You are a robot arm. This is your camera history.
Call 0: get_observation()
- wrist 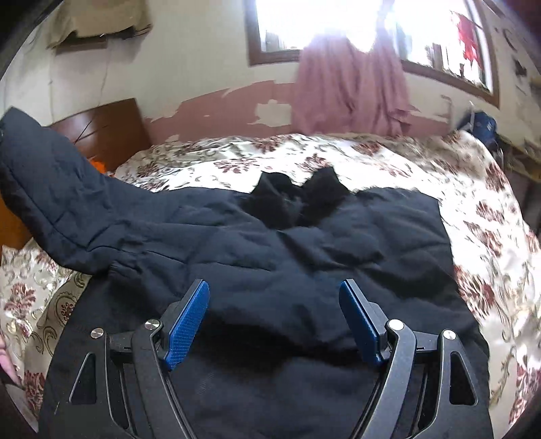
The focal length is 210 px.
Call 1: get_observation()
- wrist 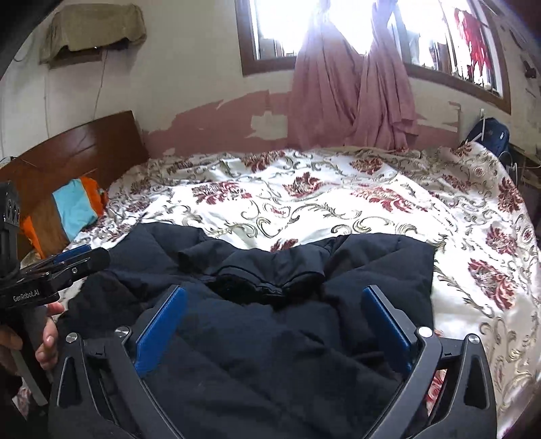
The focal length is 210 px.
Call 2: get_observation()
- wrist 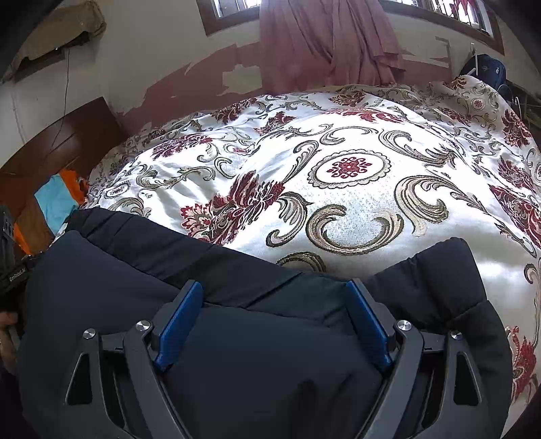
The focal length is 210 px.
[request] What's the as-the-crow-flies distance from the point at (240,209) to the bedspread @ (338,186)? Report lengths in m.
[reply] 0.144 m
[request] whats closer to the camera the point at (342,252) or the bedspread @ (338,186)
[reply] The point at (342,252)
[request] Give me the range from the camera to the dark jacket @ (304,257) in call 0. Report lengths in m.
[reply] 0.263 m
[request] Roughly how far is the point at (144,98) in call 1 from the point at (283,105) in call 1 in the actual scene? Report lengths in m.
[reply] 1.017 m
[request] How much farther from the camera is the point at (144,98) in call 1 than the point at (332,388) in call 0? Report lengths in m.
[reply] 0.942 m
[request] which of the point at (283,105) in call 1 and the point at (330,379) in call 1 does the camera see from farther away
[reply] The point at (283,105) in call 1
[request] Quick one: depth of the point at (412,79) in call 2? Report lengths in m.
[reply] 0.630 m
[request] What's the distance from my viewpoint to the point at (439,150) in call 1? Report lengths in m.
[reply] 0.748 m
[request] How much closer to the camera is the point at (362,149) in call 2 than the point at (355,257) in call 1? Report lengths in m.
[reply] 0.045 m
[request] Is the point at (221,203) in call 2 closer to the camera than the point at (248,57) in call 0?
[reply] Yes
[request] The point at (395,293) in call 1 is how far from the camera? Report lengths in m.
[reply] 0.172 m
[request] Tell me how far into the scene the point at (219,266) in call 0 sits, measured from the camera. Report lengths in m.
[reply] 0.241 m
